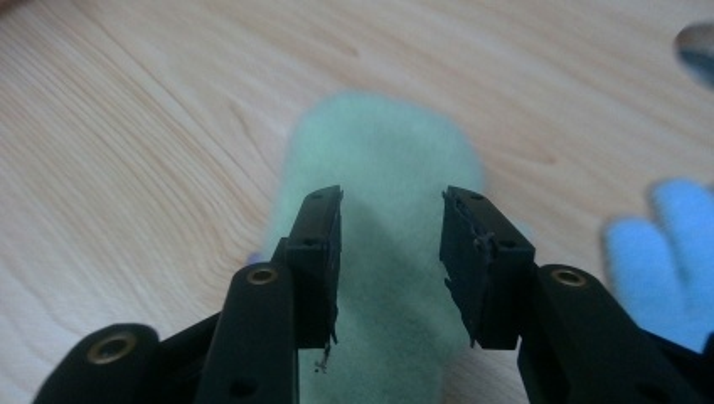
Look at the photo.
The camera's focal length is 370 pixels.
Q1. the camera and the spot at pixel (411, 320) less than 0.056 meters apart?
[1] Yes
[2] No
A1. [2] No

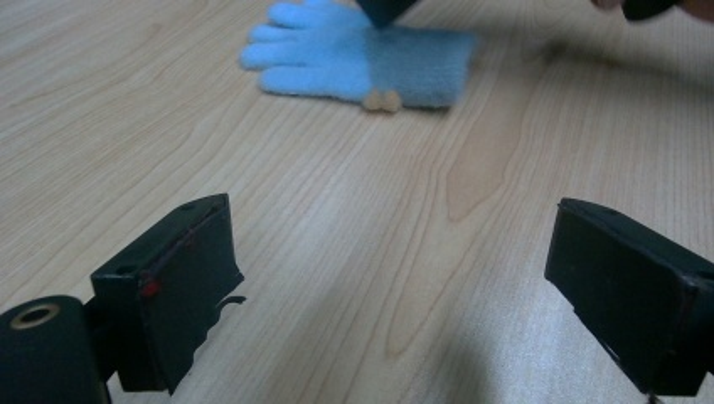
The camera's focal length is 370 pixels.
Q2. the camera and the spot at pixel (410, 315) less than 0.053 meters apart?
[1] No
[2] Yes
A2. [1] No

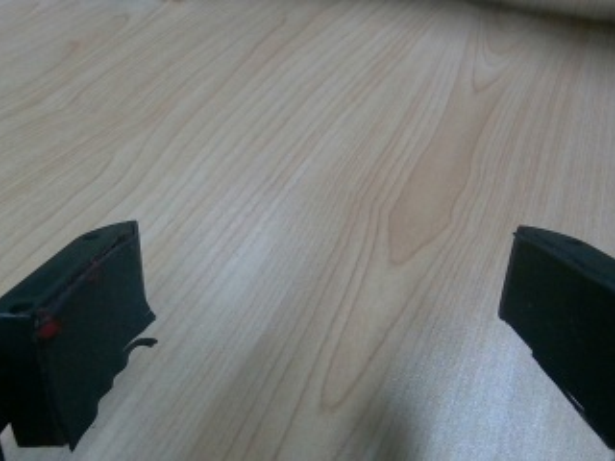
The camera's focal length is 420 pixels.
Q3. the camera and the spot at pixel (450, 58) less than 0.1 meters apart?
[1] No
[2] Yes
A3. [1] No

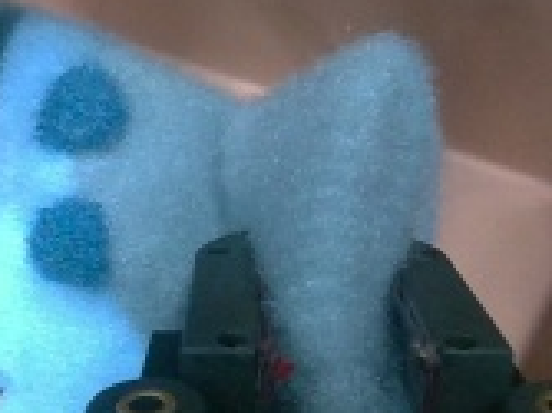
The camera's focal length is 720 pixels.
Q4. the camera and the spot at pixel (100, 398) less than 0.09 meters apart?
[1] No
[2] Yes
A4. [2] Yes

